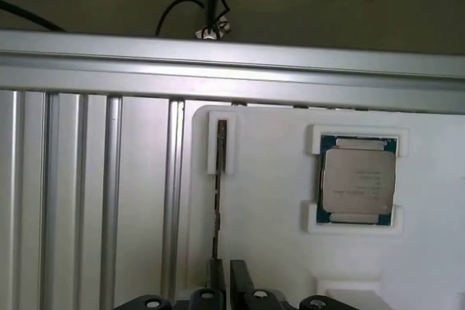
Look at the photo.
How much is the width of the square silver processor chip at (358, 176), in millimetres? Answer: I'd put it at 42 millimetres.
